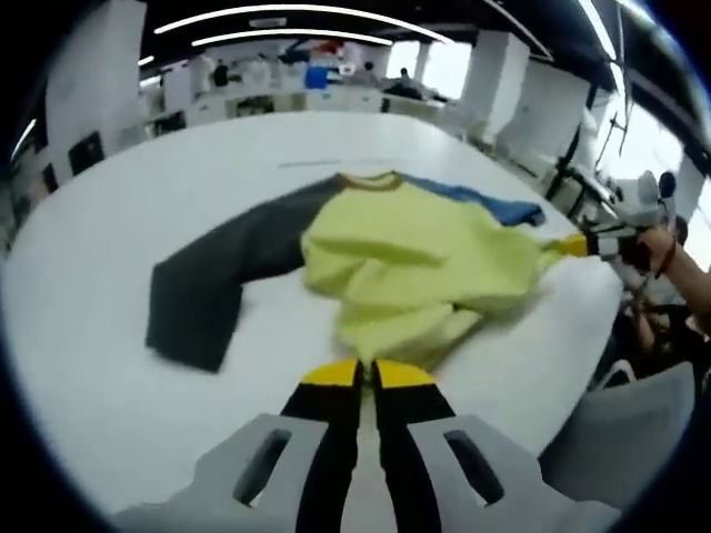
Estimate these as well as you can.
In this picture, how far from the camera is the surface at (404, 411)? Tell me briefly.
6.9 centimetres.

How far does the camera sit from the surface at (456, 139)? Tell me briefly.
The surface at (456, 139) sits about 86.5 centimetres away.

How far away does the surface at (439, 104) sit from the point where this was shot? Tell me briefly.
The camera is 227.3 centimetres from the surface at (439, 104).

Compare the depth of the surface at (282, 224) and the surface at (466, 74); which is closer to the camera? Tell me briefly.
The surface at (282, 224), by the look of it.

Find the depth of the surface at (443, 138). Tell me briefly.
Depth: 83.5 centimetres.

